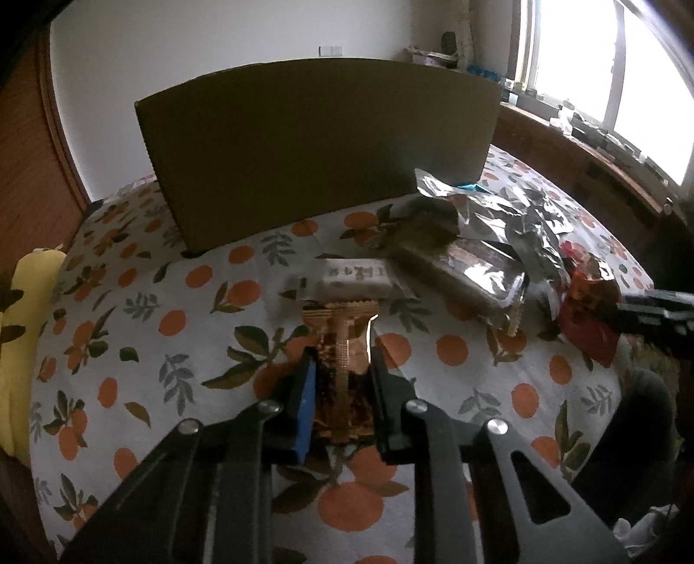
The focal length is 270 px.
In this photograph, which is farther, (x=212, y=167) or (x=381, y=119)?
(x=381, y=119)

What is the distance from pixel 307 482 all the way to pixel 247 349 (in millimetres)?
75

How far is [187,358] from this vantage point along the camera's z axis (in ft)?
0.418

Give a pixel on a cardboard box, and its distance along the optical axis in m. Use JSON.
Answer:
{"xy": [317, 148], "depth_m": 0.163}

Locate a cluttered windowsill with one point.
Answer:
(586,126)

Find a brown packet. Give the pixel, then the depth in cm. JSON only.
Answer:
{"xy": [473, 269], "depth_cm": 14.7}

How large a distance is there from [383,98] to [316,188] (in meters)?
0.084

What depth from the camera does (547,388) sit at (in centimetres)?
11.4

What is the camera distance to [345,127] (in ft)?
0.522

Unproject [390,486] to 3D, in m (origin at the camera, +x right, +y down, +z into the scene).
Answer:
(0.020, 0.085, 0.090)

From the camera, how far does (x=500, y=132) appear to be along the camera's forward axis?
3.768 feet

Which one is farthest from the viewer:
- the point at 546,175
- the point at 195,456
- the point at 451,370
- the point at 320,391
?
the point at 546,175

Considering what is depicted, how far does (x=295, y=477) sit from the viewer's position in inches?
3.65

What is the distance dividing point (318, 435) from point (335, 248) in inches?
4.92

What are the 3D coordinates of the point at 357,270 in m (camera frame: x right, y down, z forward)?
(0.007, -0.010, 0.151)

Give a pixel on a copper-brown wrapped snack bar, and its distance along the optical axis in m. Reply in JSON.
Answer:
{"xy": [345, 347], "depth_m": 0.110}

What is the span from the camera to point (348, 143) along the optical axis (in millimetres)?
170

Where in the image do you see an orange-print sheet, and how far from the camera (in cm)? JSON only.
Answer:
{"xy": [174, 326], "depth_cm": 14.1}

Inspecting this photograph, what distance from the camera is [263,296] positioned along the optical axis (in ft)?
0.516

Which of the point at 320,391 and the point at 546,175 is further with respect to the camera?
the point at 546,175

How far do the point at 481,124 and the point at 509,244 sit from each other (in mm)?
134

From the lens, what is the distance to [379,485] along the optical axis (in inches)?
3.57

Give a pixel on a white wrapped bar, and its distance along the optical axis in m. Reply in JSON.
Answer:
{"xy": [356, 278], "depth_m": 0.147}
